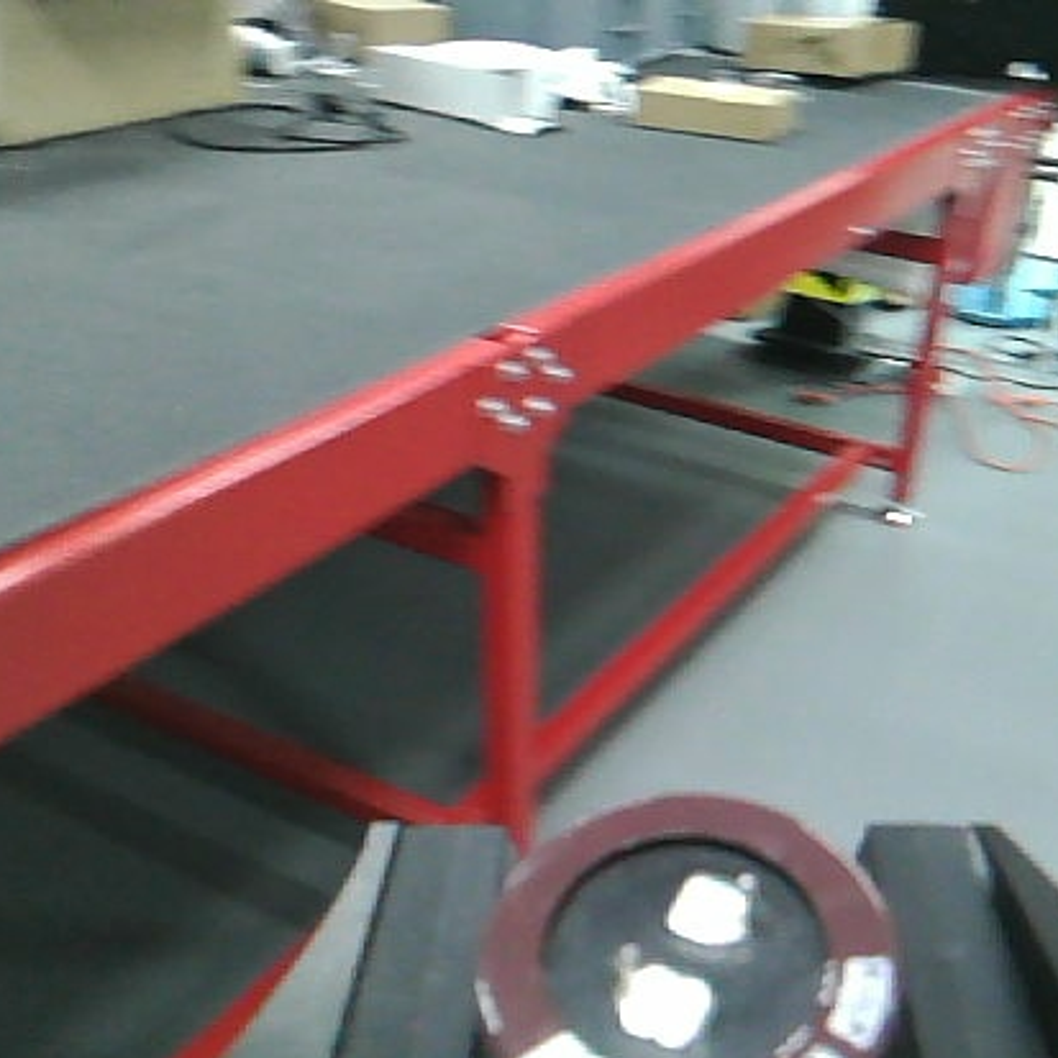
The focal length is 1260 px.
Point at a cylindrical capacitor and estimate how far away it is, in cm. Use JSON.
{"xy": [687, 961], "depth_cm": 9.5}
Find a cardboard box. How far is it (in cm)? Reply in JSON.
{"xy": [716, 108], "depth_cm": 191.1}
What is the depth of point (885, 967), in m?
0.10
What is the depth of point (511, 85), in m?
1.69
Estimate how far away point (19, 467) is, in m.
0.81
